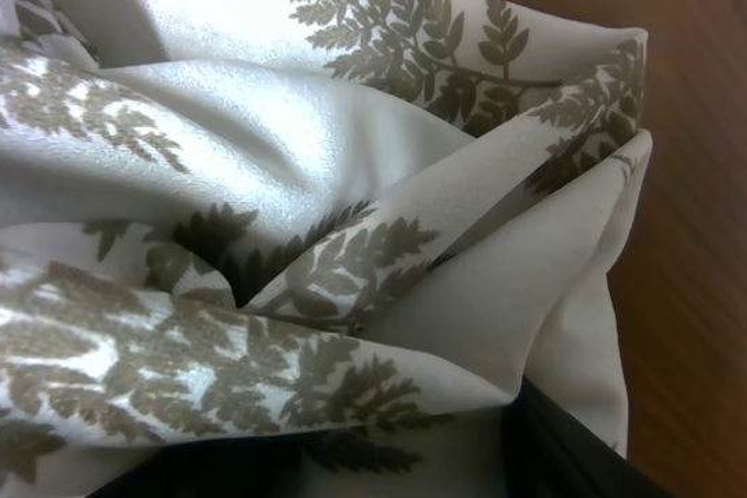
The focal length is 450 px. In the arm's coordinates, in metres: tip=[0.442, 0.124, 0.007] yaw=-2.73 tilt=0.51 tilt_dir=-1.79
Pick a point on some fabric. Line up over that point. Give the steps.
Fabric: at (295, 195)
Where the gripper would land: (386, 411)
Error right in the picture: about -0.021 m
Error up in the picture: about 0.044 m
Picture right, in the arm's axes = (cos(yaw), sin(yaw)) = (cos(-2.73), sin(-2.73)) = (-0.916, -0.400)
Picture up, in the arm's axes = (-sin(yaw), cos(yaw)) = (0.400, -0.916)
Move = error right * picture right + error up * picture up = -0.021 * (-0.916, -0.400) + 0.044 * (0.400, -0.916) = (0.037, -0.032) m
Goal = tip + move = (0.442, 0.124) + (0.037, -0.032) = (0.479, 0.092) m
Length of the move = sqrt(0.037^2 + (-0.032)^2) = 0.049 m
Lined up before the move (within 0.02 m)? 0.049 >= 0.02, so no
